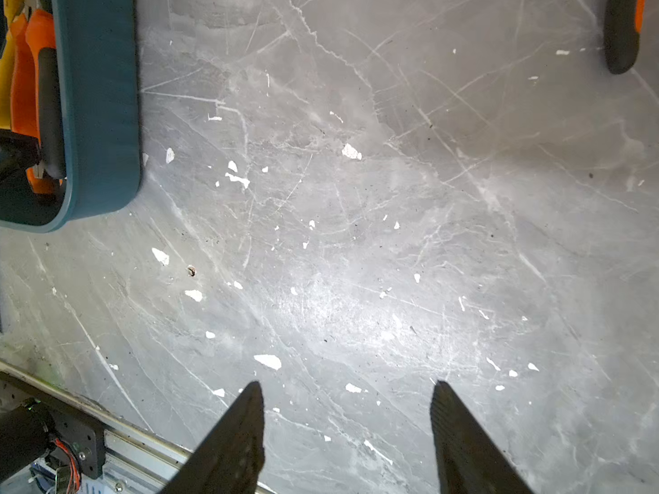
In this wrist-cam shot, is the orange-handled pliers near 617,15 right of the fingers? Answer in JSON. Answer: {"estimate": true}
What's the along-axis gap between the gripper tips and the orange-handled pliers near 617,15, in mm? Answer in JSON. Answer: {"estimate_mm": 118}
